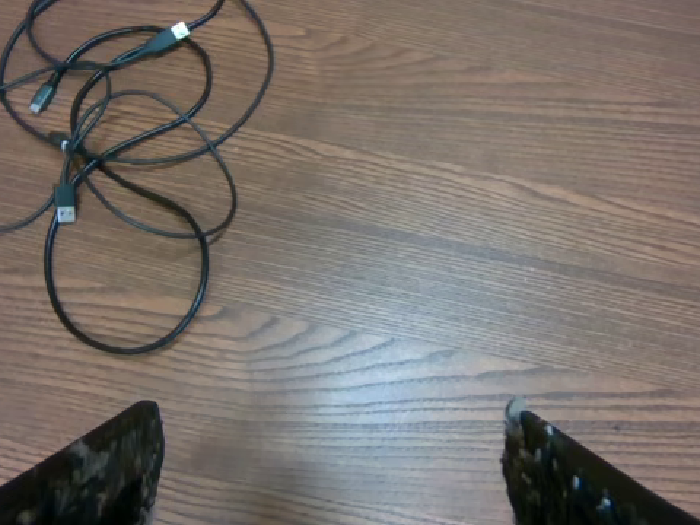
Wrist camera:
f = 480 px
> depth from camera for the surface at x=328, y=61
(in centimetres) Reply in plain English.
45 centimetres or so.
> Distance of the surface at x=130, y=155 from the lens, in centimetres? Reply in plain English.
40 centimetres.
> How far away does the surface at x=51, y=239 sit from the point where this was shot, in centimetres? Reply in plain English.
I'd estimate 37 centimetres.
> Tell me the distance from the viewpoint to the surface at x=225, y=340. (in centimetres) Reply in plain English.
That's 36 centimetres.
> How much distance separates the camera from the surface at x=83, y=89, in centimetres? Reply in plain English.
It's roughly 41 centimetres from the lens.
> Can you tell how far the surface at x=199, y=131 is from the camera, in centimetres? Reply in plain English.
Approximately 41 centimetres.
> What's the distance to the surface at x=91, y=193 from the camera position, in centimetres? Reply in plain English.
Close to 38 centimetres.
